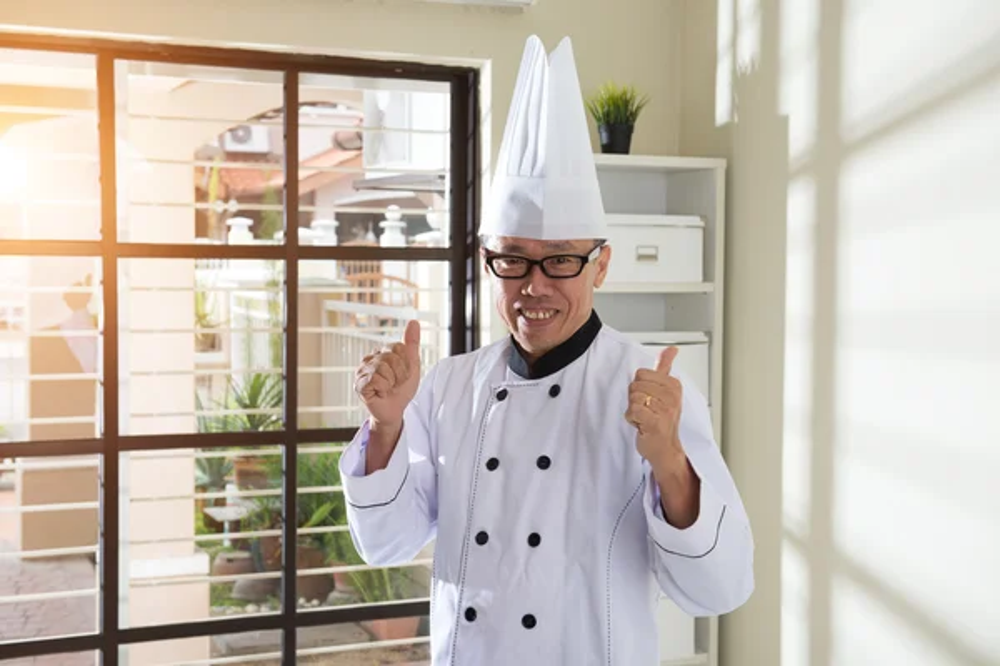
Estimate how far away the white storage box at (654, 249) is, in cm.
271.7
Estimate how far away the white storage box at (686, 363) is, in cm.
271.9
